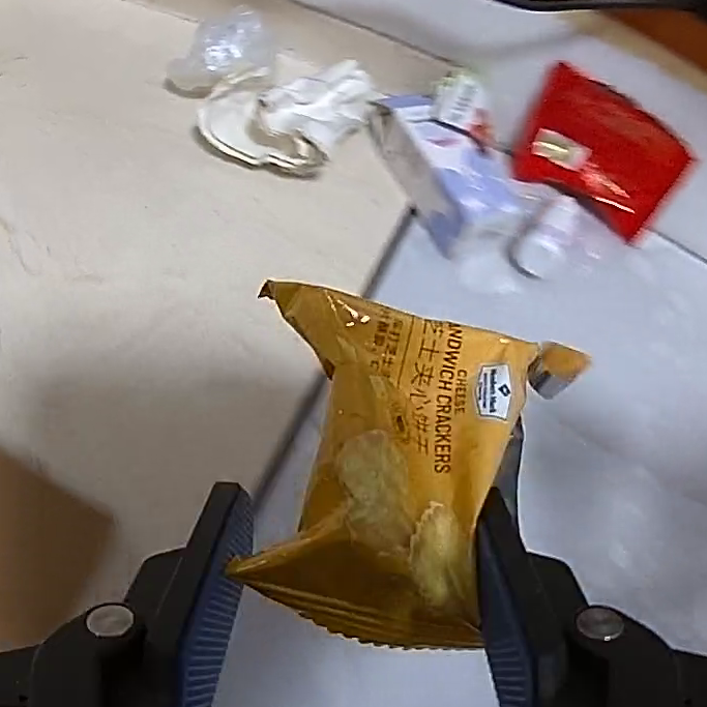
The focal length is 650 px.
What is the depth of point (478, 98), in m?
0.36
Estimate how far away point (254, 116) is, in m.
0.34
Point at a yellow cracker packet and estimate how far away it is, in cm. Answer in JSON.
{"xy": [425, 395], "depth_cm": 10.6}
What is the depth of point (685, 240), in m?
0.42
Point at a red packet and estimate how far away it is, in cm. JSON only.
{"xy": [592, 144], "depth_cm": 38.4}
